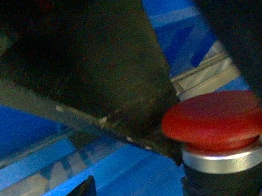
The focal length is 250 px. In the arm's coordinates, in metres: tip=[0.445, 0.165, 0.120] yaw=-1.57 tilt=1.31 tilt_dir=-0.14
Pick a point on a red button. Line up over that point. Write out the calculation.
Red button: at (219, 119)
Spot straight below the gripper: (182, 186)
Offset right in the picture ≈ -0.015 m (as if seen from straight overhead; perspective puts the point's pixel right of the landing spot)
Offset up in the picture ≈ -0.006 m (as if seen from straight overhead; perspective puts the point's pixel above the landing spot)
Picture right, in the arm's axes = (cos(yaw), sin(yaw)) = (cos(-1.57), sin(-1.57)) = (0.001, -1.000)
Picture up, in the arm's axes = (-sin(yaw), cos(yaw)) = (1.000, 0.001)
Move = offset right × picture right + offset up × picture up = -0.015 × (0.001, -1.000) + (-0.006) × (1.000, 0.001) = (-0.006, 0.015) m
Goal = tip + move = (0.445, 0.165) + (-0.006, 0.015) = (0.439, 0.180) m
Distance to move = √((-0.006)² + 0.015²) = 0.016 m
Lined up before the move (within 0.02 m)? 0.016 < 0.02, so yes
